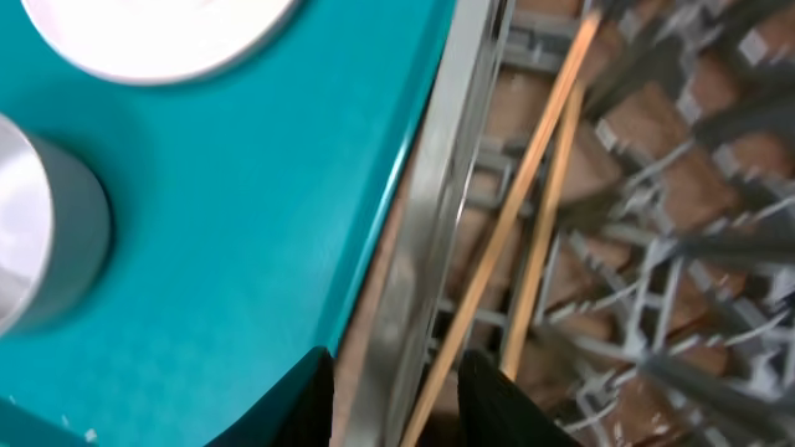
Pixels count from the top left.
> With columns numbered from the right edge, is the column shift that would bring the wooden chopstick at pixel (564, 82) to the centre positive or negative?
positive
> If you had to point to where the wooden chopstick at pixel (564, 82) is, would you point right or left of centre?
right
